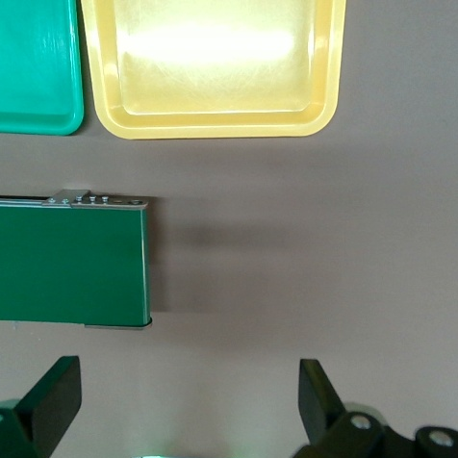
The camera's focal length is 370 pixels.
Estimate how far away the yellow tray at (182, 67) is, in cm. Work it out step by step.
Physical size ≈ 26.3 cm
Edge pixels: (90, 69), (339, 69)
Size in the image = 339 − 90 = 249 px
Depth = focal length × physical size ÷ size in the image = 370 × 26.3 ÷ 249 = 39.1 cm
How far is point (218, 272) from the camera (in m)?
0.51
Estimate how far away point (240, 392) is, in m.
0.58
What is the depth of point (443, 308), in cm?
52.0
